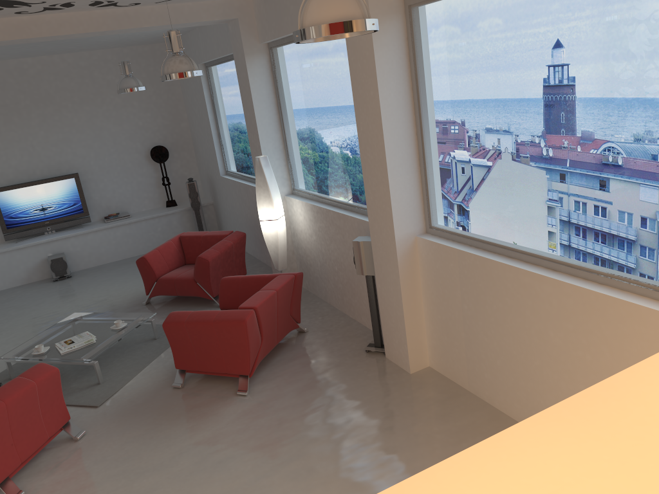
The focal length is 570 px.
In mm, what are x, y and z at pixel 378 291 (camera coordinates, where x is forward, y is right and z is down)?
(5080, 432, 392)

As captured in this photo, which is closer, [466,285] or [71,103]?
[466,285]

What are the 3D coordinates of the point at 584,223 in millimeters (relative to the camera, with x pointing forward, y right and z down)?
(3286, 1469, -135)

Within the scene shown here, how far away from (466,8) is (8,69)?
27.1 feet

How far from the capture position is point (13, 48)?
7812 mm

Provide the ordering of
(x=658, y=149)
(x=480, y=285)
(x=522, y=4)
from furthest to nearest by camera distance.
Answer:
1. (x=480, y=285)
2. (x=522, y=4)
3. (x=658, y=149)

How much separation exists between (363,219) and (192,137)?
6165 millimetres

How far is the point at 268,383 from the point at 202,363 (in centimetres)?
64

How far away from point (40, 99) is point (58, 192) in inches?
61.2

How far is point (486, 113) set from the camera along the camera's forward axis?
3765 mm

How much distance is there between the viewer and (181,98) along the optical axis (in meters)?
10.5

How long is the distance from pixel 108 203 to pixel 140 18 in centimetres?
498

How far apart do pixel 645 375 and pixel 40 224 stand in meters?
9.96

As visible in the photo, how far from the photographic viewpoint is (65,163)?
980cm

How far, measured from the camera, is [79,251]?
9.62 metres

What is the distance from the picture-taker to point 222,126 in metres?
9.17

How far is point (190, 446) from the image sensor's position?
437 centimetres

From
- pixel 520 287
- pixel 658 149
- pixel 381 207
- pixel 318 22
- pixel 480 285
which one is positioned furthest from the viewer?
pixel 381 207

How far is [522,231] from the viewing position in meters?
3.75

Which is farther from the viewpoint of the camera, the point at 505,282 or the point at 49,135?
the point at 49,135

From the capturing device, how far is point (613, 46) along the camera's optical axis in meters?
2.85

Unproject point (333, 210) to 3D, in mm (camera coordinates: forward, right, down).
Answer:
(5983, 44, -388)

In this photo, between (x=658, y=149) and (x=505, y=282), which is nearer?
(x=658, y=149)
